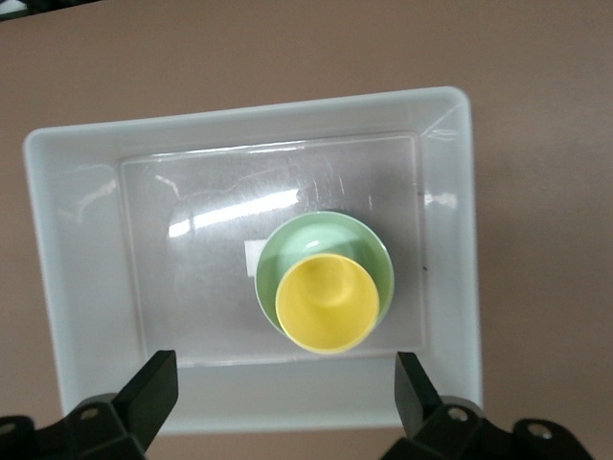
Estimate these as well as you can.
- What's the distance between the point at x=553, y=122 and the point at x=420, y=370?
Options: 31.7 centimeters | 61.9 centimeters
- 31.7 centimeters
- Which is farther out, the point at x=102, y=406 or the point at x=211, y=295?
Options: the point at x=211, y=295 | the point at x=102, y=406
- the point at x=211, y=295
- need distance the point at x=476, y=140 to the point at x=102, y=406
Options: 21.2 centimeters | 35.1 centimeters
- 35.1 centimeters
